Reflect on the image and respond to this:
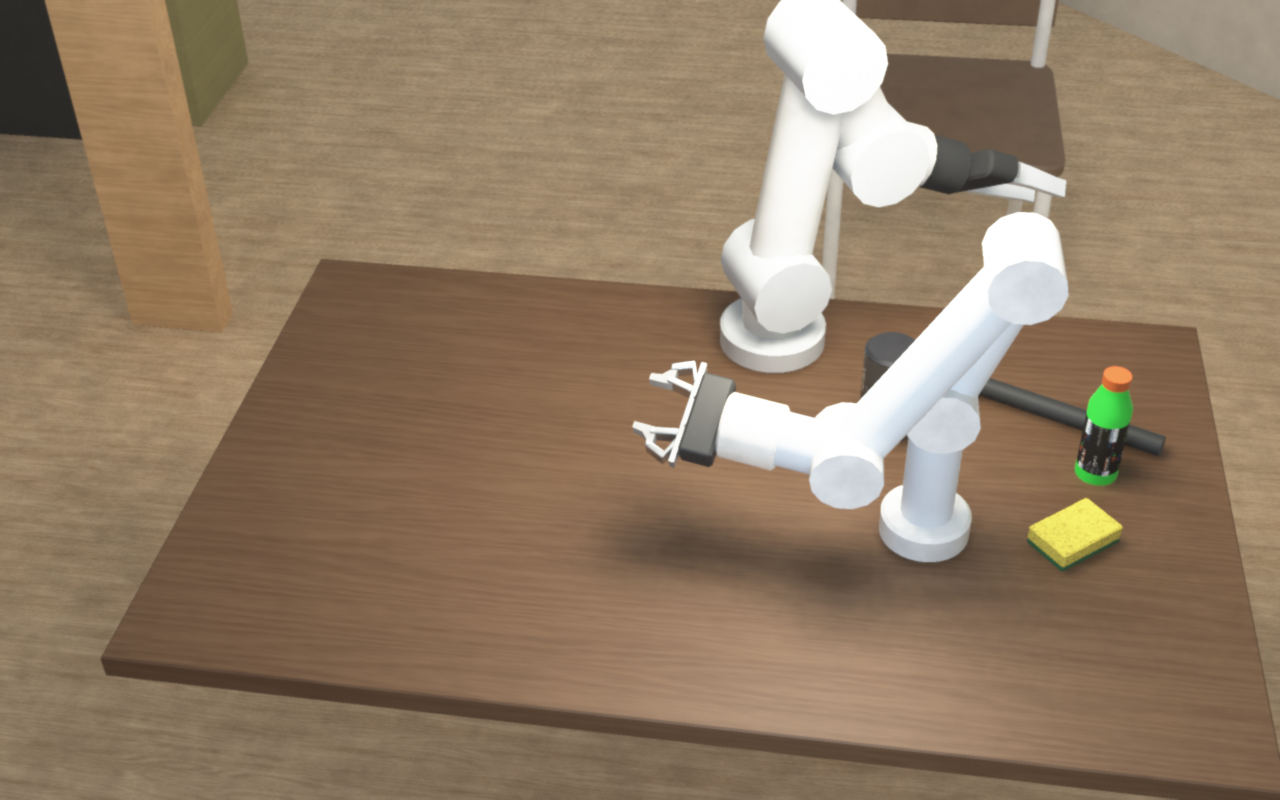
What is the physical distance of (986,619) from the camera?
164.7cm

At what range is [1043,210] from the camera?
2.89m

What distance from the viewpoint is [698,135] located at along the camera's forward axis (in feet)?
12.63

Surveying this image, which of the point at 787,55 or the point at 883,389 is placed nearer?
the point at 883,389

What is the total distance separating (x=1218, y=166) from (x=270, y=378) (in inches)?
100.90

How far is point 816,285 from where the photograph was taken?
6.279ft

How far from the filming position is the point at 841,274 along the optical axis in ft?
11.10

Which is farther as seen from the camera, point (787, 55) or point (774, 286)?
point (774, 286)

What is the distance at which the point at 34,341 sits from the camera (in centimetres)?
323.5

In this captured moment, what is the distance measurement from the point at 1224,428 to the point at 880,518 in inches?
58.86

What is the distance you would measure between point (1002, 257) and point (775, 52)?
44.0 centimetres

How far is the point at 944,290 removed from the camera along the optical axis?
3.33 meters

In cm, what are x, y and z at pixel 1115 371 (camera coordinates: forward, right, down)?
(173.8, 52.4, -3.1)

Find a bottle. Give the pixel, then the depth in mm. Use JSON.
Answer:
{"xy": [1105, 429], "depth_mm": 1753}

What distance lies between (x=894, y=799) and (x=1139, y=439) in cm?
76.5

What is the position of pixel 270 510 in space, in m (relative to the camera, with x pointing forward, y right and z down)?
(1.791, -0.420, 0.126)

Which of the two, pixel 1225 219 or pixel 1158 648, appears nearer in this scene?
pixel 1158 648

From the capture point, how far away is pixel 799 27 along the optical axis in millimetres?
1744
